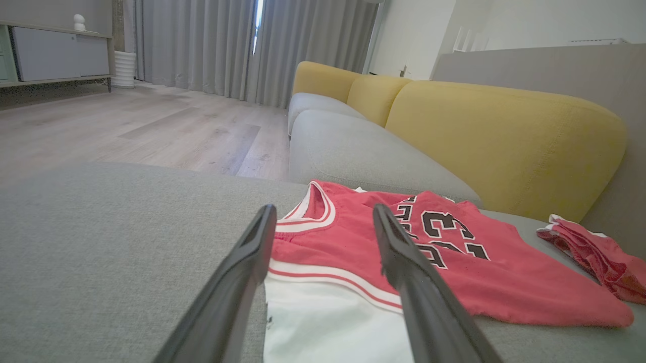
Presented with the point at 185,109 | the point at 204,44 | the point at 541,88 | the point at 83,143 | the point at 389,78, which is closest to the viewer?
the point at 541,88

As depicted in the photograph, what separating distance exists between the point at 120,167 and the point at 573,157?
1024 millimetres

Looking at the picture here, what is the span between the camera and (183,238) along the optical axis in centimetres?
24.8

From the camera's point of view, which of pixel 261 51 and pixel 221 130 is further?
pixel 261 51

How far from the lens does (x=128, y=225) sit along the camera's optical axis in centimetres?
24.9

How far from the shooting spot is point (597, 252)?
13.60 inches

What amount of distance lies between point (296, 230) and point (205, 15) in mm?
3793

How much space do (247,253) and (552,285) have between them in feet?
1.24

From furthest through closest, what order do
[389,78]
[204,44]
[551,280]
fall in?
[204,44] → [389,78] → [551,280]

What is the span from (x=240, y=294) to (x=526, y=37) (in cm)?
196.4

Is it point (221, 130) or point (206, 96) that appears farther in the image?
point (206, 96)

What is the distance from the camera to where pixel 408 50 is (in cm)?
219.6

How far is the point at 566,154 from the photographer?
0.63 metres

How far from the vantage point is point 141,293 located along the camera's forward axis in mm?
185

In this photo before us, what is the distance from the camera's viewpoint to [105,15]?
7.890ft

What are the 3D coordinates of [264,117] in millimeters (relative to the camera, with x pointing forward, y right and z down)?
(2668, -633, -817)

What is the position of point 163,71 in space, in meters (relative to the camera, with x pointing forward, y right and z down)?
(3.167, -2.096, -1.597)

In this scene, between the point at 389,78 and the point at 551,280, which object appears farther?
the point at 389,78

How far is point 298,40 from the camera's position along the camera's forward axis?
323.2cm

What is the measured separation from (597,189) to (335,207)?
865mm

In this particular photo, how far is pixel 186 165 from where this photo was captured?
1245 millimetres

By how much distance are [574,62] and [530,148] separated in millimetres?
528

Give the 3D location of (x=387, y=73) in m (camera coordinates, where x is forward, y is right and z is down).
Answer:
(2.584, 0.682, -1.260)
